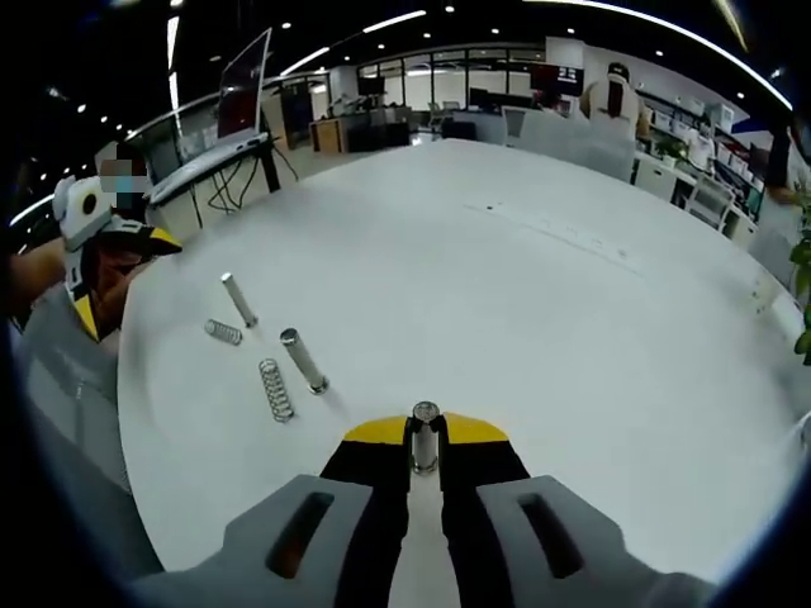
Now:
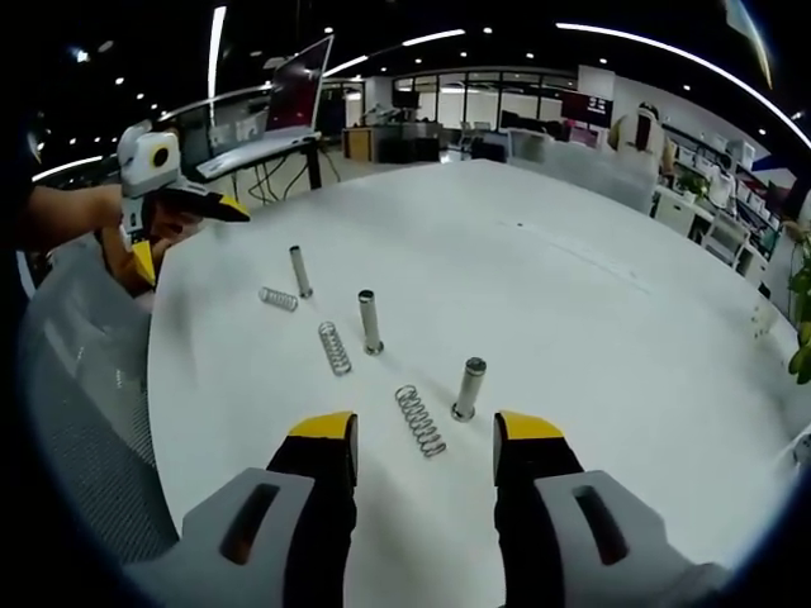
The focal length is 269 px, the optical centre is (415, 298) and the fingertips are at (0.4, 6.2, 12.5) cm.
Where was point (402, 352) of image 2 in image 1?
[350, 387]
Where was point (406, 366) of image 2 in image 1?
[353, 404]
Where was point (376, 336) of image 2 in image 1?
[317, 374]
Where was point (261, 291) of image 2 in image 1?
[207, 325]
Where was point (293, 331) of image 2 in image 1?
[239, 367]
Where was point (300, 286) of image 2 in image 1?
[244, 316]
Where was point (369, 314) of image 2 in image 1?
[300, 355]
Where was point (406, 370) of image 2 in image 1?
[353, 409]
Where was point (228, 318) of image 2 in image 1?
[179, 356]
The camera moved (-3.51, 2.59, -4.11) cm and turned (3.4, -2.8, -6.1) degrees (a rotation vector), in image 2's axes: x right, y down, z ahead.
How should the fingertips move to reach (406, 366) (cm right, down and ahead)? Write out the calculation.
Same point in image 1: (353, 404)
Lens distortion: too large to triangulate
Depth by eye ≈ 21.3 cm
Right of the camera ≈ -0.8 cm
Down from the camera ≈ 5.6 cm
From the fingertips = (right, down, depth) − fingertips = (-0.8, 5.6, 21.3) − (0.4, 6.2, 12.5) = (-1.2, -0.6, 8.8) cm
Between the fingers? no
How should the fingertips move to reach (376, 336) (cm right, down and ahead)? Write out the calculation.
Same point in image 1: (317, 374)
Lens distortion: too large to triangulate
Depth by eye ≈ 21.5 cm
Right of the camera = (x − centre x) × depth ÷ focal length = (376 − 415) × 21.5 ÷ 269 = -3.1 cm
Down from the camera = (y − centre y) × depth ÷ focal length = (336 − 298) × 21.5 ÷ 269 = 3.0 cm
From the fingertips = (right, down, depth) − fingertips = (-3.1, 3.0, 21.5) − (0.4, 6.2, 12.5) = (-3.5, -3.2, 9.0) cm
Between the fingers? no
